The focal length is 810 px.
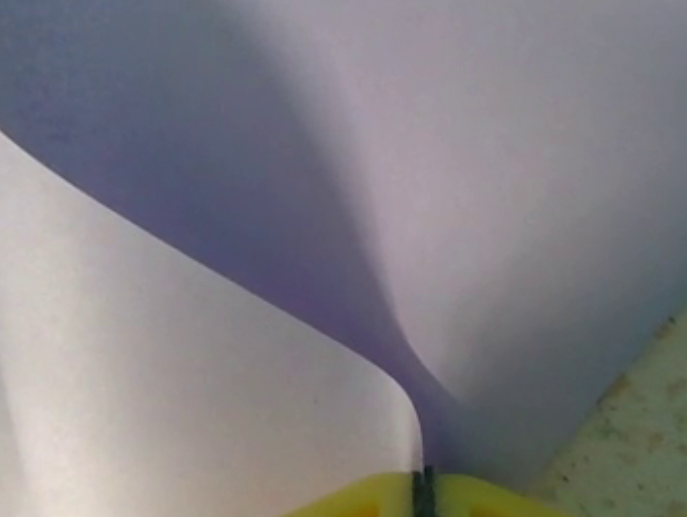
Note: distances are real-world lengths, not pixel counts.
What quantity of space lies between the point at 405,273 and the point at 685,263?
0.106 feet

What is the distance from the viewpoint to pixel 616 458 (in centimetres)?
9.1

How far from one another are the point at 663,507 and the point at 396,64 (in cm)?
5.9

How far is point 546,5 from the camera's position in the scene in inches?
3.32

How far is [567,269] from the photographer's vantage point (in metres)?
0.089

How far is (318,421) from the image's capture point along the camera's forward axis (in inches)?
4.15

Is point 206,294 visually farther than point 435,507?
Yes

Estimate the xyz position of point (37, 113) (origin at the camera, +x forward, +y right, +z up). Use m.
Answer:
(0.115, -0.043, 0.020)

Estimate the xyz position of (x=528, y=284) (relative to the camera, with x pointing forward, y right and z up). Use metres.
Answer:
(0.091, 0.021, -0.003)

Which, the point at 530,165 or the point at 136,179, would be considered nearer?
the point at 530,165

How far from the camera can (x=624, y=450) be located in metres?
0.090

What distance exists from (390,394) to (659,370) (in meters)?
0.032

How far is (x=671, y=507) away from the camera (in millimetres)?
89

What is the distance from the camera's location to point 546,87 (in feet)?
0.282

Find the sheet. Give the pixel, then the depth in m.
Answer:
[474,25], 0.088 m

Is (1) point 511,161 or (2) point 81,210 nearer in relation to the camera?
(1) point 511,161

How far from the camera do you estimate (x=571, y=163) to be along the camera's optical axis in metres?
0.086

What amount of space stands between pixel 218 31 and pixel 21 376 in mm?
61
